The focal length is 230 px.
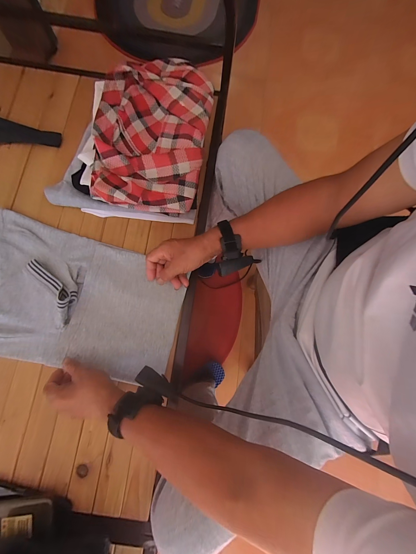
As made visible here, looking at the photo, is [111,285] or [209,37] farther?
[209,37]

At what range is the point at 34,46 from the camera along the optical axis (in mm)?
930

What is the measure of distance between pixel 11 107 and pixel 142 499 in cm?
88.8

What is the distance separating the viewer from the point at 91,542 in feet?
1.27

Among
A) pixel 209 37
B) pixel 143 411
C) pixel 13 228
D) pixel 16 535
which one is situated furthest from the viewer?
pixel 209 37

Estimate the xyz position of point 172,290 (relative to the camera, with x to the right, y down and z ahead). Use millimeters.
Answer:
(-72, 27, 467)

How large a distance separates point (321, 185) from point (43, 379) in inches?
24.21

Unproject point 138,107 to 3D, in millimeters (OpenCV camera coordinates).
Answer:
(-141, -344, 463)

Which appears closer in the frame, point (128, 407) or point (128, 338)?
point (128, 407)

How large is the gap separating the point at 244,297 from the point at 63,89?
770 mm

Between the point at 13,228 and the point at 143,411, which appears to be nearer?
the point at 143,411

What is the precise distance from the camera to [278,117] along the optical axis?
115.3 centimetres

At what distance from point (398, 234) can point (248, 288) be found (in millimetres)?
599

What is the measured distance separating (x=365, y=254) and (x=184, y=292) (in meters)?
0.31

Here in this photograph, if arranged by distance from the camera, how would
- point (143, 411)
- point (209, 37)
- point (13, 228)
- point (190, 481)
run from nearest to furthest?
point (190, 481) < point (143, 411) < point (13, 228) < point (209, 37)

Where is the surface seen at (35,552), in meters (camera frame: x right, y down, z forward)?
(-0.268, 0.428, 0.355)

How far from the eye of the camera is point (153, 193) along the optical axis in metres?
0.44

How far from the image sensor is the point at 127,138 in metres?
0.45

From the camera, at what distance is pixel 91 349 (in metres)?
0.44

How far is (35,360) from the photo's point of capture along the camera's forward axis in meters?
0.43

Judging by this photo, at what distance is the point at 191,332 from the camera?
2.746ft

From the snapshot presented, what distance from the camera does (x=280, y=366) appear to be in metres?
0.42

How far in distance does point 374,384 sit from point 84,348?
461 mm
